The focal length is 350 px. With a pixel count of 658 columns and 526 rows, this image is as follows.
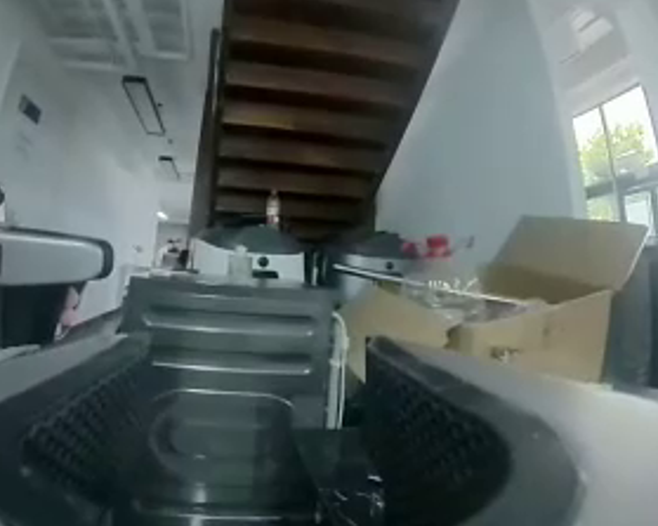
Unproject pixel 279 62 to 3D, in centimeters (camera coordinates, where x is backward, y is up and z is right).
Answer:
(-185.7, 117.6, -26.3)

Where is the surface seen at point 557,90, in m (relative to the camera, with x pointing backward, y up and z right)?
(-1.339, 0.671, 1.028)

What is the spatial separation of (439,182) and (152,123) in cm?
276.7

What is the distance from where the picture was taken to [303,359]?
900mm

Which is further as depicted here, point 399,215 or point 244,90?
point 399,215

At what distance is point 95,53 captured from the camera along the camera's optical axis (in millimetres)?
1907

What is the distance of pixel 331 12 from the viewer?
64.16 inches

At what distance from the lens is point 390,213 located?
105.17 inches

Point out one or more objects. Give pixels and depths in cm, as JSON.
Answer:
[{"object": "cardboard box", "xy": [534, 281], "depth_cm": 130.6}, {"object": "black ribbed case", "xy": [225, 437], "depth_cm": 83.6}]

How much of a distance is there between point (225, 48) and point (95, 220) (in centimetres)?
247.1

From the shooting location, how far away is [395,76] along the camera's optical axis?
2.067 metres

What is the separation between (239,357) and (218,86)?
1.674 meters

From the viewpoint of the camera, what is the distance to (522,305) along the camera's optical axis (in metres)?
1.162

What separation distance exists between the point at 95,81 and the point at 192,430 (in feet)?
9.833

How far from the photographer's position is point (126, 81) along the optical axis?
7.242 feet

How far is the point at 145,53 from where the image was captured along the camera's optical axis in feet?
6.441

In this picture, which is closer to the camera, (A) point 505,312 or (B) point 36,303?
(B) point 36,303

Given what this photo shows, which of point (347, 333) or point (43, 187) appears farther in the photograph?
point (43, 187)
